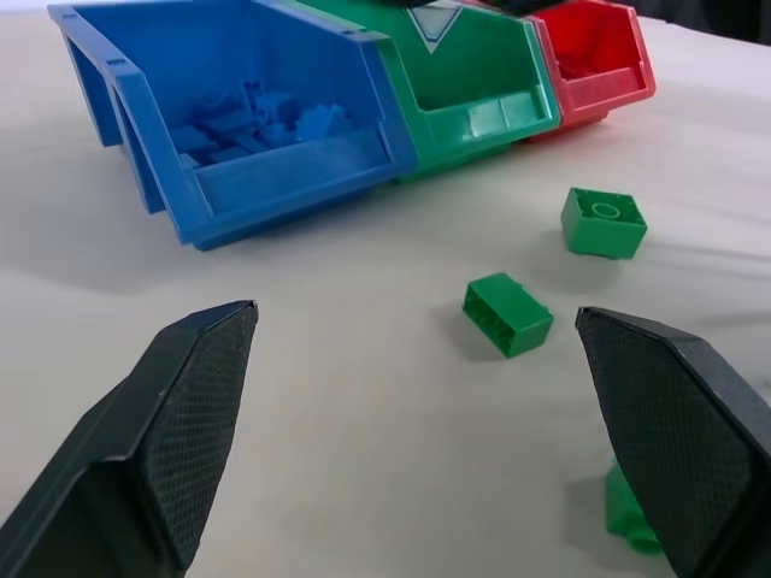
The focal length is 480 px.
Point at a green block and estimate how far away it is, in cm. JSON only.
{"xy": [515, 322], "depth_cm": 18.2}
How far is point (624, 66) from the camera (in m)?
0.37
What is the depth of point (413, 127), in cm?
24.7
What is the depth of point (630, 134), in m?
0.36
